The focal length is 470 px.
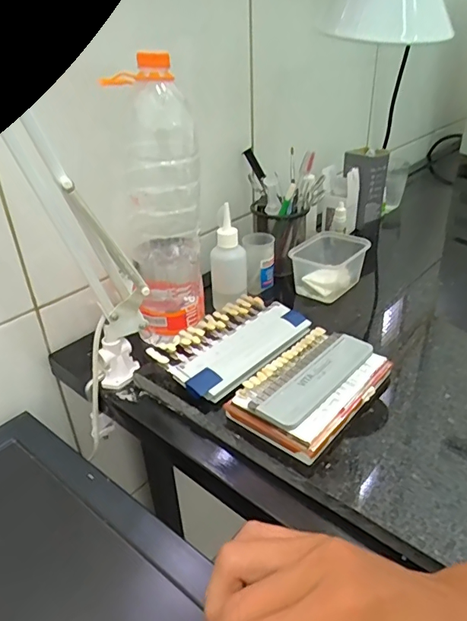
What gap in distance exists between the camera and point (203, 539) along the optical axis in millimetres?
812

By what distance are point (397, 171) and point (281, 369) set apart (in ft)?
2.147

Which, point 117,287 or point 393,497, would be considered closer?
point 393,497

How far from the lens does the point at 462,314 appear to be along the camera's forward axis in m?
1.500

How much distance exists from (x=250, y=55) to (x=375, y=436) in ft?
1.885

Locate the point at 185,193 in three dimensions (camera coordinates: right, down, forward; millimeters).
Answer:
(-52, -129, 513)

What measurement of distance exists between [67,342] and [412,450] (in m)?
0.428

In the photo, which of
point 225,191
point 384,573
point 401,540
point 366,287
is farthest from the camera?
point 366,287

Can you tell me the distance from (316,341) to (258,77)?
44.8 centimetres

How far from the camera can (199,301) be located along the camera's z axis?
56.6 centimetres

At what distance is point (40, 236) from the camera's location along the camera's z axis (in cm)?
51.9

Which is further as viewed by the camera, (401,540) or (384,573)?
(401,540)

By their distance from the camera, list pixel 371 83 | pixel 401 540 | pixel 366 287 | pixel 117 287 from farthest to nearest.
pixel 366 287, pixel 371 83, pixel 117 287, pixel 401 540

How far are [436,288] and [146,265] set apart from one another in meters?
1.231

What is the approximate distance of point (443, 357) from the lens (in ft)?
1.652

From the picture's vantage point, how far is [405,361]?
173.8cm

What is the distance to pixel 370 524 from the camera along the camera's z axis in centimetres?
34.6

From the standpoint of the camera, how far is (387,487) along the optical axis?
366mm

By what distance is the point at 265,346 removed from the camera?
51.6 centimetres

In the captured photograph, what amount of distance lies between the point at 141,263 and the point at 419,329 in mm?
1349

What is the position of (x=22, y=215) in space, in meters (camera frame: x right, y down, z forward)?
(-0.228, -0.102, 0.502)

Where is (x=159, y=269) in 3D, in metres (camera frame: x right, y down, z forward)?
(-0.087, -0.049, 0.544)

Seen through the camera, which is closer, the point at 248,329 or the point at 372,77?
the point at 248,329
